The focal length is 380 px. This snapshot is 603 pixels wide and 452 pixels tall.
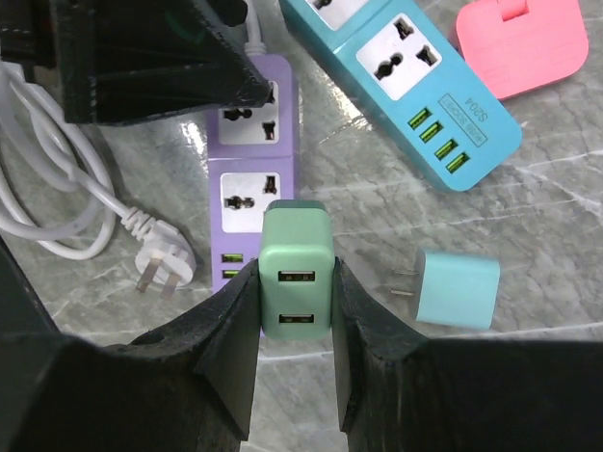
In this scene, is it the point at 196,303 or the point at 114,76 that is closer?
the point at 114,76

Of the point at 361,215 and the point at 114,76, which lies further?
the point at 361,215

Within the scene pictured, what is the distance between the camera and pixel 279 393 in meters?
0.079

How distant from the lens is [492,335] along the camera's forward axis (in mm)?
239

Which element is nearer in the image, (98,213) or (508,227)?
(508,227)

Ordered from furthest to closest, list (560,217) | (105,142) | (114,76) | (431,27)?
(105,142), (560,217), (431,27), (114,76)

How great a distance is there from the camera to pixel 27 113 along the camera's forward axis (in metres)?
0.248

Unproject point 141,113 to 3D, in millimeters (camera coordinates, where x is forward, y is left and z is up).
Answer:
(155, 65, 46)

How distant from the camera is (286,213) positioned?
0.150 meters

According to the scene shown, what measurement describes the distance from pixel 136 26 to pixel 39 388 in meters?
0.135

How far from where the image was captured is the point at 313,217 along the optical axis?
147 mm

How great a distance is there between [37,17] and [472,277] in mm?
223

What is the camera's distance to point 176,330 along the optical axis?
7.6 centimetres

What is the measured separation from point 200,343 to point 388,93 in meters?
0.171

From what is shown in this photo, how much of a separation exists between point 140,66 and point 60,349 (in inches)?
5.30

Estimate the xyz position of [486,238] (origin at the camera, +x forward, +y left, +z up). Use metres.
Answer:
(0.232, -0.115, -0.008)

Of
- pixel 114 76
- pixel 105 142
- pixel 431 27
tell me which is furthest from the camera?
pixel 105 142

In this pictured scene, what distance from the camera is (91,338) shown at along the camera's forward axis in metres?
0.267

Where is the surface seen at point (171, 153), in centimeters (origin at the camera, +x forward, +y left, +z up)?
(24.6, 8.4, 4.7)

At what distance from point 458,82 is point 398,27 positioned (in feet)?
0.144

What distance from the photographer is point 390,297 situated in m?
0.243

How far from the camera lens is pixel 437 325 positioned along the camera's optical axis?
242 mm

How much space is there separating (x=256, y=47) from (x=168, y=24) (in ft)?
0.298
